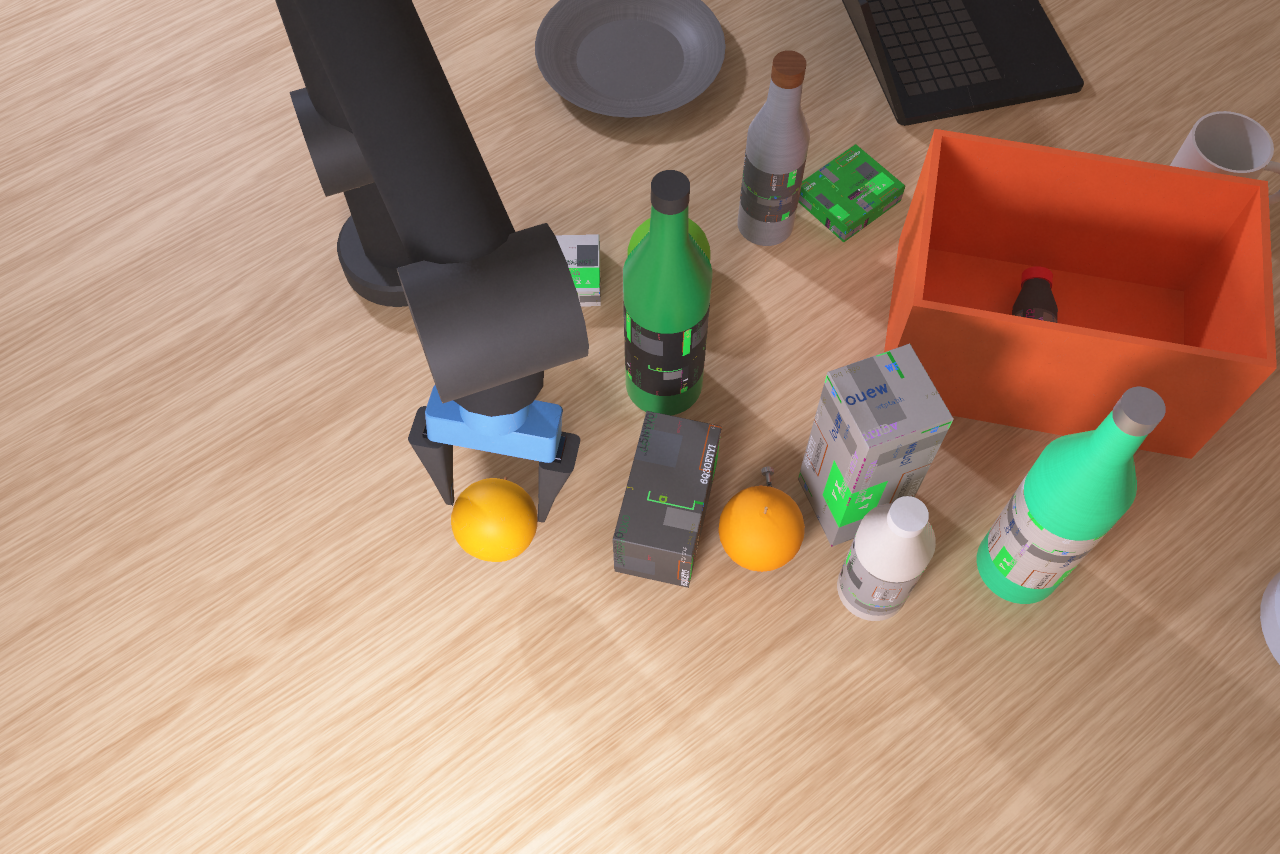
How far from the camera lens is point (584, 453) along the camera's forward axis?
3.687ft

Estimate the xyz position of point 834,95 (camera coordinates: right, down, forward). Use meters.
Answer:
(0.221, -0.376, 1.334)

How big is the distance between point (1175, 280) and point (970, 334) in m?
0.32

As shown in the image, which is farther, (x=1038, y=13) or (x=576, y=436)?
(x=1038, y=13)

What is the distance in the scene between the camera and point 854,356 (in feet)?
3.85

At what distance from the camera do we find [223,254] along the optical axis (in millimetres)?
1233

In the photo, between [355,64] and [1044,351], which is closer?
[355,64]

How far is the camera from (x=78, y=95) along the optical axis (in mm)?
1336

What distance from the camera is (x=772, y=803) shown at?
97.3cm

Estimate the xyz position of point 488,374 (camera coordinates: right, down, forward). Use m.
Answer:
(-0.098, -0.034, 0.762)

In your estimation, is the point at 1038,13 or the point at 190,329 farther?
the point at 1038,13

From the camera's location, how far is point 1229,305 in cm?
107.6

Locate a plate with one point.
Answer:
(630,53)

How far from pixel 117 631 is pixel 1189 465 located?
1.00m

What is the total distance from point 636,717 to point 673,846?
0.11 m

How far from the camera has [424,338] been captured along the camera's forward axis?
28.92 inches

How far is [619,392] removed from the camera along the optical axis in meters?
1.16

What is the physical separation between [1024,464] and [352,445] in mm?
642
